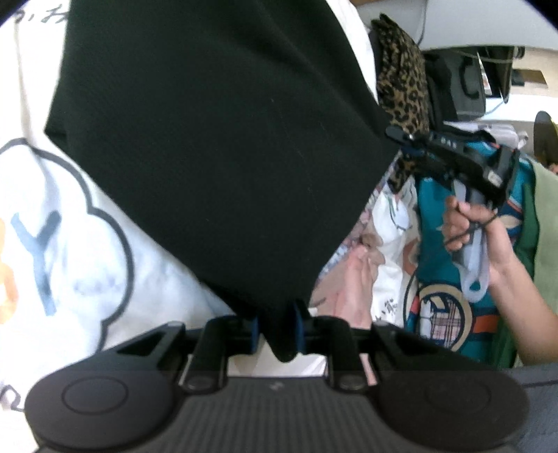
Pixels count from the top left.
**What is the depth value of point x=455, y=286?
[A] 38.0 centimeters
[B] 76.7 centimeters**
A

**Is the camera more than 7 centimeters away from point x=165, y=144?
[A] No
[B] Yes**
B

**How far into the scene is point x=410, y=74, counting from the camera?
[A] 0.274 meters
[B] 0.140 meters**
A

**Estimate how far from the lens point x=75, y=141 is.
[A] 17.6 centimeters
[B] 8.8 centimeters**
B

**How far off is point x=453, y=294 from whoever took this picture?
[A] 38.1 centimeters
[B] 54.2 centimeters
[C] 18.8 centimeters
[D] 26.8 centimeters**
A

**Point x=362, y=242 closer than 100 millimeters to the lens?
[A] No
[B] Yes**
A

